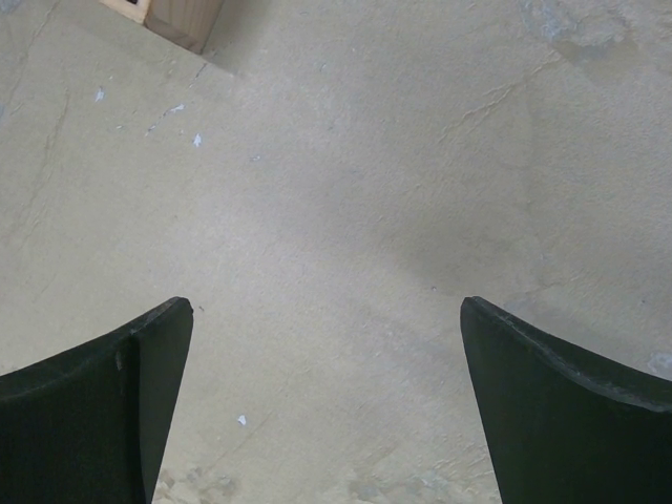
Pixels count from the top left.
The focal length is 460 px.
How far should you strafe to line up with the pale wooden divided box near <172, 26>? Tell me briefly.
It comes to 7.4 centimeters left.
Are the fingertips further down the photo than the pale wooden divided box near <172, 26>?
Yes.
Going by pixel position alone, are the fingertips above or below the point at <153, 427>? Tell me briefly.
The fingertips appear above the point at <153, 427> in the image.
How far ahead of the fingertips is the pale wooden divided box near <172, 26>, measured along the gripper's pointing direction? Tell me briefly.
Still 14.1 centimeters.
